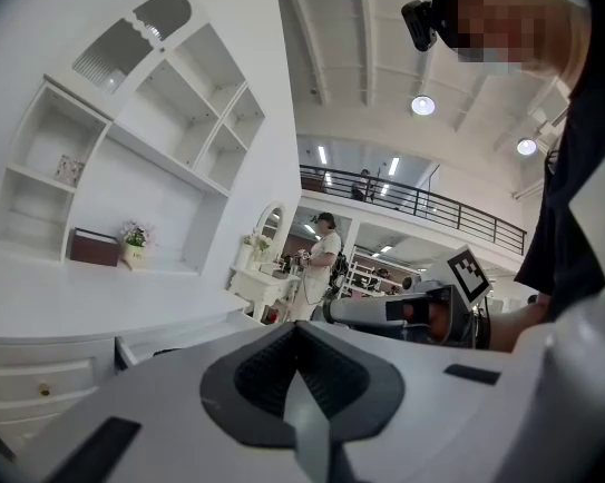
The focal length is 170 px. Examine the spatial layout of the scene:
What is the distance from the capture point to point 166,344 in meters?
0.420

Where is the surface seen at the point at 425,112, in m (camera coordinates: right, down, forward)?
(3.040, -3.078, 2.967)

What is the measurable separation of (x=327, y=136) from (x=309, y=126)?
0.746m

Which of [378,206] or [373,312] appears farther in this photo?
[378,206]

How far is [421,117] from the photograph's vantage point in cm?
427.3

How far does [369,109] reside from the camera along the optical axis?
4.598 metres

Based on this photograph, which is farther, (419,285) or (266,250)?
(266,250)

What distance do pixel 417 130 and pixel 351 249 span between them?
15.057 feet

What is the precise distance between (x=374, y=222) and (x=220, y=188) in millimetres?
4162

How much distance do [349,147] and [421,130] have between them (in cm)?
257.0

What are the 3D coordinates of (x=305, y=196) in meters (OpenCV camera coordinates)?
(0.102, -1.274, 4.636)

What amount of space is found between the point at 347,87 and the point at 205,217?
259.79 inches

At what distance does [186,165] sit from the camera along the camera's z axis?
2.196 feet

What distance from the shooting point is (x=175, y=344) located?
446mm

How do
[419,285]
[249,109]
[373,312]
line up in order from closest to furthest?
1. [373,312]
2. [419,285]
3. [249,109]

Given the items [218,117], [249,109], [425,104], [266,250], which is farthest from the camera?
[425,104]

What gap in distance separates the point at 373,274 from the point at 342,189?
106.62 inches

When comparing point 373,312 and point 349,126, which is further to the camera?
point 349,126

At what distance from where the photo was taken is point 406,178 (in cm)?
547.3

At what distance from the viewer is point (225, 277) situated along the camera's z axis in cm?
150.5

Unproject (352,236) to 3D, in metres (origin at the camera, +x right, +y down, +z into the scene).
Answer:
(1.317, -0.127, 4.339)

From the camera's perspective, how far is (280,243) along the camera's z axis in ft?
8.352

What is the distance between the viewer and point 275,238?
2.385m
